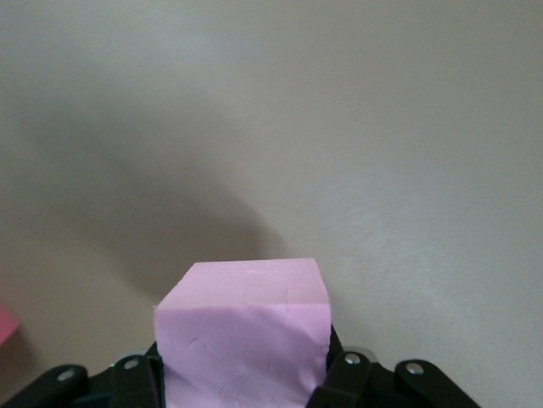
**Question:** If I'm looking through this camera, how far away is the spot at pixel x=26, y=235? Roughly is fine. Don't use digits.
**Answer:** two hundred fourteen millimetres

**Question:** What distance is the spot at pixel x=190, y=354 from the camera at? Roughly is fine. Don't use digits.
**Answer:** one hundred eleven millimetres

**Question:** The spot at pixel x=512, y=191 vs the spot at pixel x=295, y=393, which is nearer the lens?
**Answer:** the spot at pixel x=295, y=393

**Question:** how far is it the spot at pixel x=421, y=223 to the spot at pixel x=512, y=191
Roughly is fine. Don't use digits.
**Answer:** sixty-eight millimetres

**Question:** Give the depth of the spot at pixel x=421, y=223 relative to the camera. Roughly is fine. Don't use digits.
**Answer:** two hundred twenty-five millimetres

**Question:** How far apart are the spot at pixel x=254, y=226 and the spot at pixel x=406, y=178 in real space, point to point? Roughly is fine. Don't use digits.
**Answer:** one hundred eight millimetres

